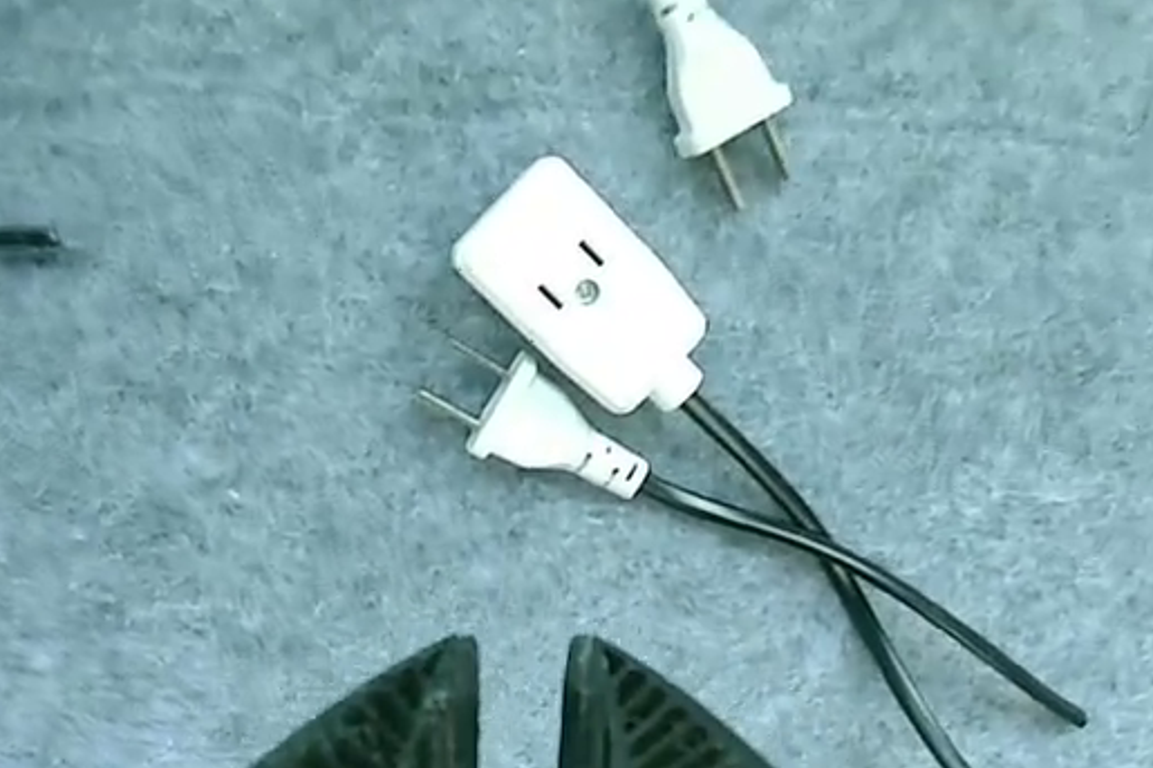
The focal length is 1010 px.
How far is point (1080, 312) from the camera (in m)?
0.235
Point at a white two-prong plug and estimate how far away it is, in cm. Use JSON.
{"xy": [726, 95], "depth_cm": 20.5}
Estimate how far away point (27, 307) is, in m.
0.210
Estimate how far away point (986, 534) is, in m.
0.242
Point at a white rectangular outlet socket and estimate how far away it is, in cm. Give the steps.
Position in the image: (554, 256)
Edge pixels: (496, 202), (665, 371)
Size in the image = √((665 - 496)² + (371 - 202)²) = 239 px
True size ≈ 4.8 cm
Distance from the camera = focal length × true size / size in the image = 1010 × 4.8 / 239 = 20.3 cm
